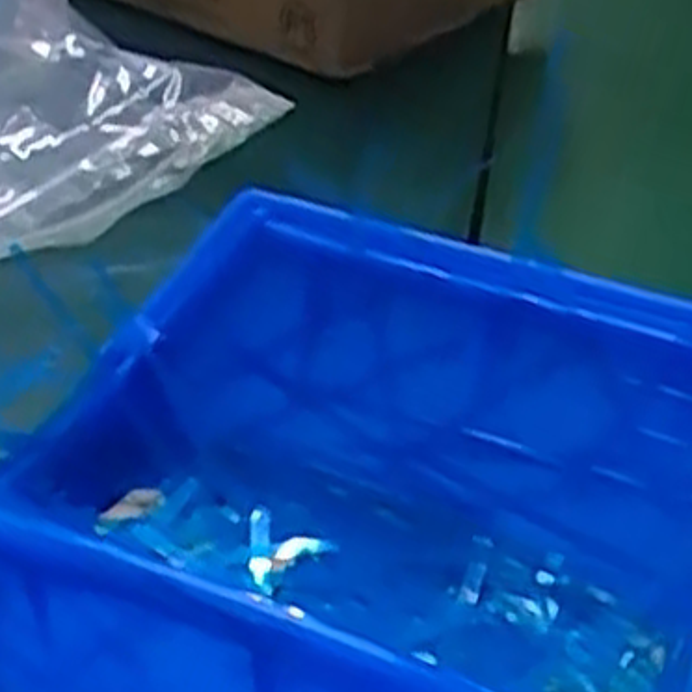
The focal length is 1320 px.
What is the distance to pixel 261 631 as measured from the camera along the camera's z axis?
17.2cm

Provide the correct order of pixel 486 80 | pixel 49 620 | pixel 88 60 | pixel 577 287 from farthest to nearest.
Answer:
pixel 486 80, pixel 88 60, pixel 577 287, pixel 49 620

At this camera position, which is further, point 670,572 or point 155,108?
point 155,108

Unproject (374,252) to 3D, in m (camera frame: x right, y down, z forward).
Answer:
(0.005, -0.018, 0.252)

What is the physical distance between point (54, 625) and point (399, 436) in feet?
0.30

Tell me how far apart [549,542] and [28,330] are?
0.16 meters

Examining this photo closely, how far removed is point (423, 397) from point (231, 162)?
0.19m

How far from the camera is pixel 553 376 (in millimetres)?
250

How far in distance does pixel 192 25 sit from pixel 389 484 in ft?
1.06

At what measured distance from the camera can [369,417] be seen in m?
0.27

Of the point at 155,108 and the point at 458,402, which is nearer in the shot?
the point at 458,402

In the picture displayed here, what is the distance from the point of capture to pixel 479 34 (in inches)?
21.65

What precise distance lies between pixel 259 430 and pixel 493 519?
52 millimetres

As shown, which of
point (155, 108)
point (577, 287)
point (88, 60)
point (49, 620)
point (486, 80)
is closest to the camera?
point (49, 620)

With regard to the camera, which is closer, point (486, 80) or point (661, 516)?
point (661, 516)

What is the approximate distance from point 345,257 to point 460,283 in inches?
0.92

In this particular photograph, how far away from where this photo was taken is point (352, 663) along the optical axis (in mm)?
167

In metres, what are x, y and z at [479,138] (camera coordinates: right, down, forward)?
(0.047, -0.074, 0.474)

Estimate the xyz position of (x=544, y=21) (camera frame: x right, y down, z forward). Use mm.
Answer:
(95, -156, 638)

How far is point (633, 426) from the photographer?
0.25m

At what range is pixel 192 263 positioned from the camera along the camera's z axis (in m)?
0.28

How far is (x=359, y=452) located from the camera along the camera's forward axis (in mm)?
272

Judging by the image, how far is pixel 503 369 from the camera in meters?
0.25
